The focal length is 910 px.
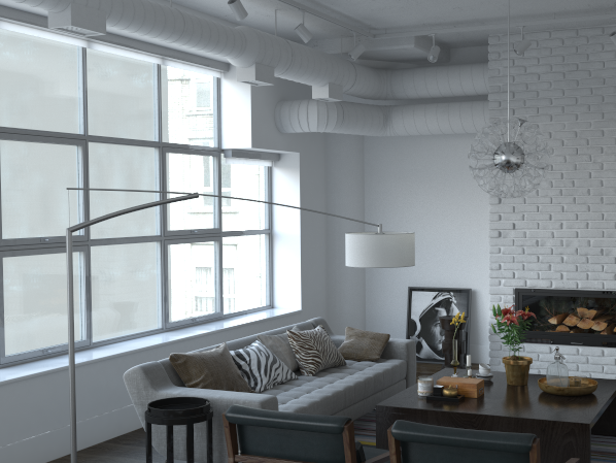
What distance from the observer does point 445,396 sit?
5.71m

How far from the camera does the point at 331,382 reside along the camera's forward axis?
6.43 metres

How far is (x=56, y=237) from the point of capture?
6539 mm

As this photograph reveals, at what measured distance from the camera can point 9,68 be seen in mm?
22384

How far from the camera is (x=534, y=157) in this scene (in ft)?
19.4

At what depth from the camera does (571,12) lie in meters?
7.54

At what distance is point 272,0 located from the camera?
7118 mm

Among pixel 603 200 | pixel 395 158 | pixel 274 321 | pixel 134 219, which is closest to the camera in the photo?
pixel 603 200

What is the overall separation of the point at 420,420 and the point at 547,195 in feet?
11.6

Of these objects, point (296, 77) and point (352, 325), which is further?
point (352, 325)

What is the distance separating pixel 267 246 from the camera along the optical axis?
25160 millimetres

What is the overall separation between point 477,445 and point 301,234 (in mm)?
5530

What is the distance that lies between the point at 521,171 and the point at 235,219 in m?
36.7

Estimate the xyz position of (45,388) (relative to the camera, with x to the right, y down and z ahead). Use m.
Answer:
(-1.69, 1.01, 6.00)

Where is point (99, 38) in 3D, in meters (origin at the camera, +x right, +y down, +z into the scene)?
(-1.52, -1.41, 6.80)

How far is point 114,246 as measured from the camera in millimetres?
25055

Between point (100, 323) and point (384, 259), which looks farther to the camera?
point (100, 323)

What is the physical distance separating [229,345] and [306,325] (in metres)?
1.19

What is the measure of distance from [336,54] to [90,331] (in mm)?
3642

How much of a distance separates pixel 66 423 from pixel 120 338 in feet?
3.67

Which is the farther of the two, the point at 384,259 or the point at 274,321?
the point at 274,321

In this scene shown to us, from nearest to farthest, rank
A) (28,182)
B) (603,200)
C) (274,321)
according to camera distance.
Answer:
(603,200), (274,321), (28,182)

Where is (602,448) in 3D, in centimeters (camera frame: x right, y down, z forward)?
(195, 144, 596)
